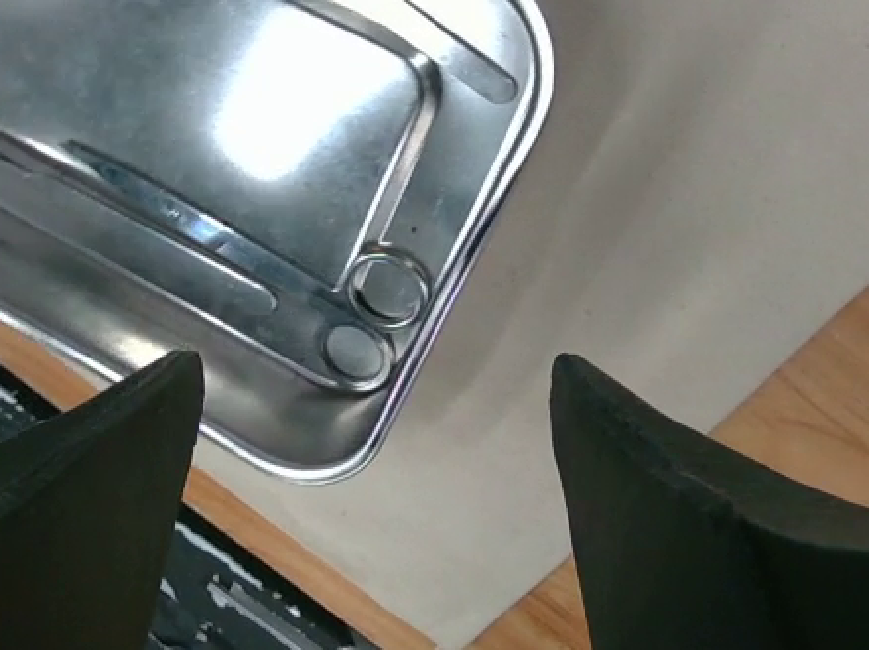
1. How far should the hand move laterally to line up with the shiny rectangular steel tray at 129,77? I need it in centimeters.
8.4 cm left
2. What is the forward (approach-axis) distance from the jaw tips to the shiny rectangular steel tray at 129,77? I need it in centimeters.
12.9 cm
